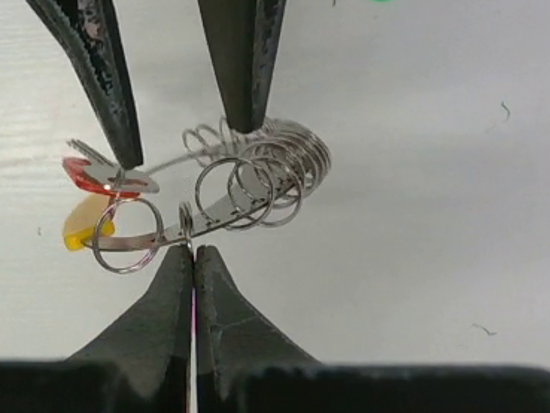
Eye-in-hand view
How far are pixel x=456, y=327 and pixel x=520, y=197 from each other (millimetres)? Around 87 millimetres
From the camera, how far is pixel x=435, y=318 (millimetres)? Around 369 millimetres
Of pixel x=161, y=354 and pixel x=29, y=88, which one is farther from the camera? Pixel x=29, y=88
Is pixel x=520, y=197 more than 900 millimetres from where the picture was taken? Nope
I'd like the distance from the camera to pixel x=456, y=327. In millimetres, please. Around 373 millimetres
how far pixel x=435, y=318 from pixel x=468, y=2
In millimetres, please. Around 183 millimetres
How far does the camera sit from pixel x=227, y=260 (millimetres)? Around 337 millimetres
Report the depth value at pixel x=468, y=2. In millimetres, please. Around 311 millimetres
